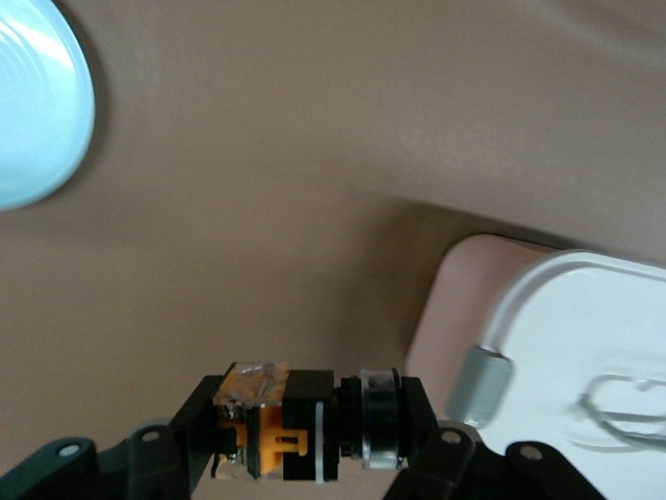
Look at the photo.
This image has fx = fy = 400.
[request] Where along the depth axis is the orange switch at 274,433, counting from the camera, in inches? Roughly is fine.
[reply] roughly 5 in
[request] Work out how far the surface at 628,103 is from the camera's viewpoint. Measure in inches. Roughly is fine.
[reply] roughly 16 in
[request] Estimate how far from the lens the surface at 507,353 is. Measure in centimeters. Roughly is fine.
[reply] roughly 29 cm
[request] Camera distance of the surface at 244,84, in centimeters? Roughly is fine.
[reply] roughly 34 cm
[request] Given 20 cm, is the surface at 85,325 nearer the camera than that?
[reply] no
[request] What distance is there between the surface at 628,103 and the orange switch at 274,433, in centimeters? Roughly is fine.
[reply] roughly 49 cm
